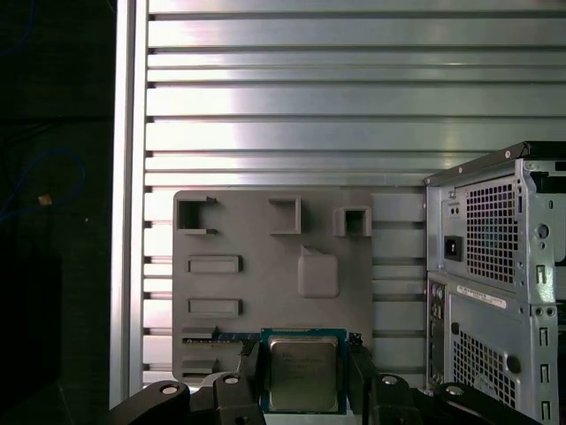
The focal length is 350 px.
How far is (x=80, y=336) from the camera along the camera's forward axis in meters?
1.223

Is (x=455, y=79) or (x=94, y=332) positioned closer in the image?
(x=455, y=79)

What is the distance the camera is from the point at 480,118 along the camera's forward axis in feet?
1.276

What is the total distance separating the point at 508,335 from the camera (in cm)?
23.4

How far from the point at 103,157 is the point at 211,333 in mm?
1110

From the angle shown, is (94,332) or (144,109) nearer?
(144,109)

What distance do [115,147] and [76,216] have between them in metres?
1.025

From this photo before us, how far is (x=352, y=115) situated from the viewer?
0.392 m

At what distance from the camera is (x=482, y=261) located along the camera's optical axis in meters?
0.291

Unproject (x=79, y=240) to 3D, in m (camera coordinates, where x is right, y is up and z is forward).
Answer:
(-0.730, -0.085, 1.241)

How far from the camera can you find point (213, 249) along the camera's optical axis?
0.384 metres

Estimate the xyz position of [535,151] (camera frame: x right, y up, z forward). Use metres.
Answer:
(0.157, 0.040, 0.216)

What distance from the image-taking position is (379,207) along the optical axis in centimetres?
38.8

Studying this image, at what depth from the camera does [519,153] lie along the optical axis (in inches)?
8.75

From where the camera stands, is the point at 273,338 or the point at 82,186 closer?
the point at 273,338

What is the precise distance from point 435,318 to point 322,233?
5.70 inches

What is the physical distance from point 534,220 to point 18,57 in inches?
65.37

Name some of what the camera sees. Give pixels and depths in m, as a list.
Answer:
- cpu (302,374): 0.146 m
- grey fixture tray (266,275): 0.381 m
